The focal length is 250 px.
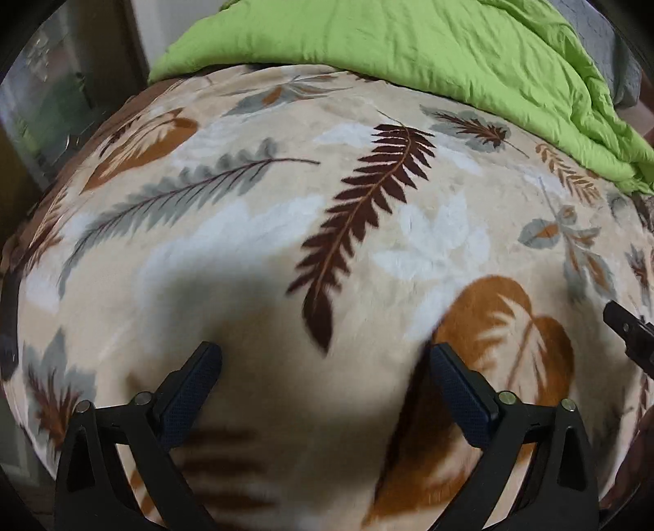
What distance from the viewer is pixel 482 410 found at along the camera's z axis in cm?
6.1

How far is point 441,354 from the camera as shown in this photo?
0.094 m

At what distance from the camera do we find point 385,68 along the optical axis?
0.255 m

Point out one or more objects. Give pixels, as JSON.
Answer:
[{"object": "leaf-patterned blanket", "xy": [368, 228]}]

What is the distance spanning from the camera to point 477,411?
0.209ft

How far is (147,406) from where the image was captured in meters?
0.059

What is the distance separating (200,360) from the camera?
88 millimetres

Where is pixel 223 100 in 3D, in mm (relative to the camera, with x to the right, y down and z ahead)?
(-143, -240, 270)

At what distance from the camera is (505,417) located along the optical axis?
53 mm

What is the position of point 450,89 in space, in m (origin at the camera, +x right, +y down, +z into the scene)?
(0.169, -0.248, 0.243)

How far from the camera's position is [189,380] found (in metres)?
0.077
